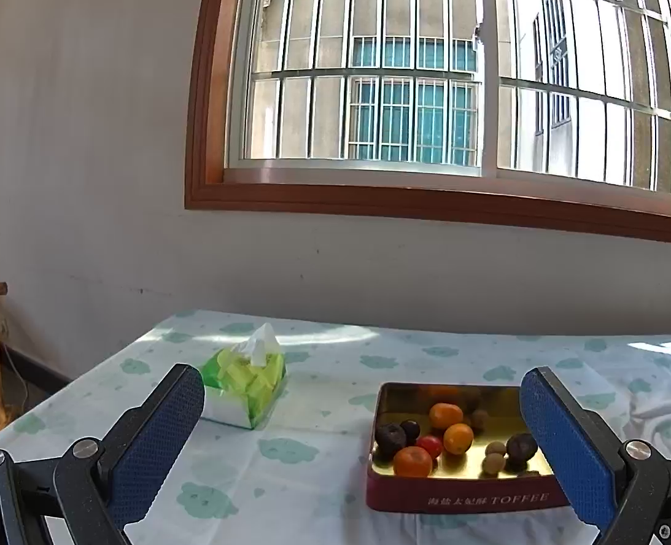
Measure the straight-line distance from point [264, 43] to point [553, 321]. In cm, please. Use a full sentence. The distance separating point [264, 43] and point [553, 321] is roughly 113.4 centimetres.
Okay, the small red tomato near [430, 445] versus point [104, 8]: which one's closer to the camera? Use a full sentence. Checking the small red tomato near [430, 445] against point [104, 8], the one with less depth is the small red tomato near [430, 445].
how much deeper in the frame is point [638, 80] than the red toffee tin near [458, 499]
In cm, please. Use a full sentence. Taking the red toffee tin near [458, 499] as the reference, point [638, 80] is farther away by 48.6 centimetres.
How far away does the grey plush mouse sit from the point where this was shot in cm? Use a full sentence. I don't see any grey plush mouse in this image.
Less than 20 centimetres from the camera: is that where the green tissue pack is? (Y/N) N.
